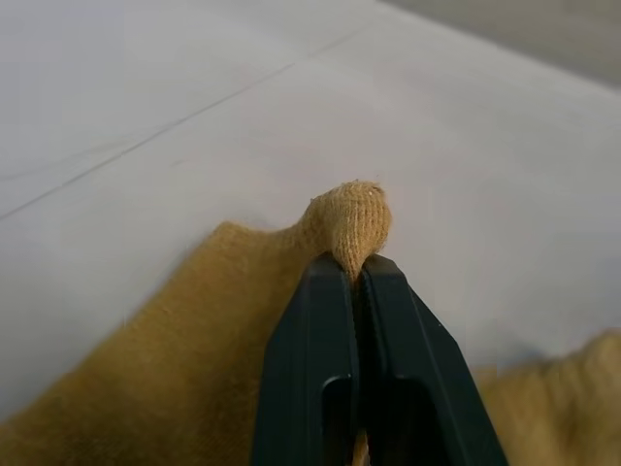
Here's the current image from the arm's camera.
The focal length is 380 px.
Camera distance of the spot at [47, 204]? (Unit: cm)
18.2 cm

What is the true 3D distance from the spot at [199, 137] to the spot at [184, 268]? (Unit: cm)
10.0 cm

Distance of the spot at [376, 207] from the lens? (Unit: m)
0.092 m

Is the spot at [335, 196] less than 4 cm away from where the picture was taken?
Nope

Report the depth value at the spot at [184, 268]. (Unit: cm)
13.9 cm

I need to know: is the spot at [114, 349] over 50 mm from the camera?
Yep

